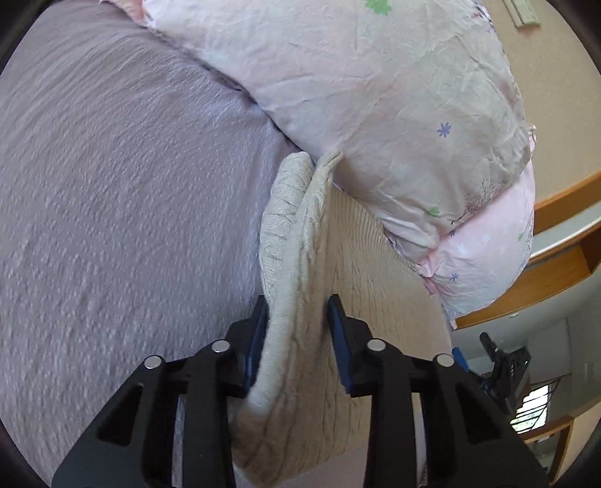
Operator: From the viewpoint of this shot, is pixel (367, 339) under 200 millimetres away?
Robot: Yes
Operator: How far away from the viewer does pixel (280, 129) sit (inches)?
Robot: Around 7.7 inches
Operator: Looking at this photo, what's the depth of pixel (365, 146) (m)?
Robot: Around 0.189 metres
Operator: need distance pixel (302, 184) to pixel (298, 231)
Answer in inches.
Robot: Around 1.9 inches
